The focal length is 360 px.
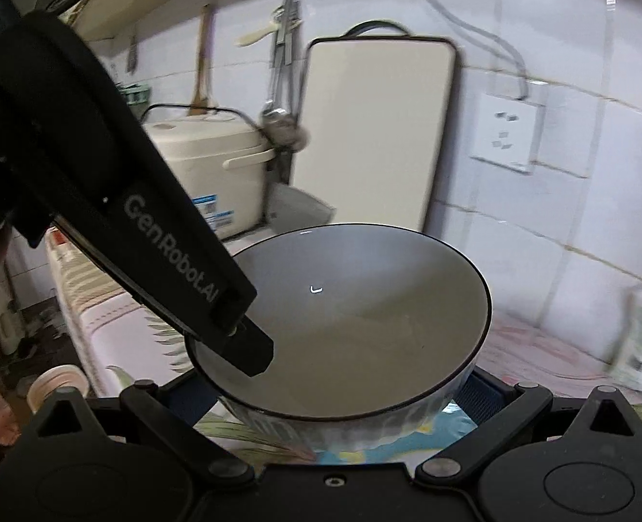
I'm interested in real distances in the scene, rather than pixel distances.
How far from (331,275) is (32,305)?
2.145 metres

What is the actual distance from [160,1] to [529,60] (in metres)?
1.064

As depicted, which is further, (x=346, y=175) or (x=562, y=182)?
(x=346, y=175)

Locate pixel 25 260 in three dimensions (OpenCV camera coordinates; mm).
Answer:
(-1570, -32, 1444)

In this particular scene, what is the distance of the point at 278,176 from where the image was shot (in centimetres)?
66.3

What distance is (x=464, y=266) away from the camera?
137 millimetres

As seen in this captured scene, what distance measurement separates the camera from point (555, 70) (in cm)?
33.0

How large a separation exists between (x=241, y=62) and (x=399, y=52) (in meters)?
0.403

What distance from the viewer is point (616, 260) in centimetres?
34.7

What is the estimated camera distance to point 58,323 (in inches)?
59.84

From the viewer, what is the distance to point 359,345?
15.5 centimetres

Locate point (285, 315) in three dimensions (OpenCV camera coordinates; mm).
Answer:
(-16, 25, 166)

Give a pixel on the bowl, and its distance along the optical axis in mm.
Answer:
(340, 325), 165 mm

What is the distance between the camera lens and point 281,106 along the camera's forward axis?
0.624m

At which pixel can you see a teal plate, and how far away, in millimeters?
(446, 424), 270 millimeters

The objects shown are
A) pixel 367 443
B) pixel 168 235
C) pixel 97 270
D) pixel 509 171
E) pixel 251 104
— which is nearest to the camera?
pixel 168 235

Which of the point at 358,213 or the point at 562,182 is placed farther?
the point at 358,213

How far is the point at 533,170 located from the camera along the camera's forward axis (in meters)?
0.398

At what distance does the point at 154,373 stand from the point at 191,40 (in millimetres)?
863
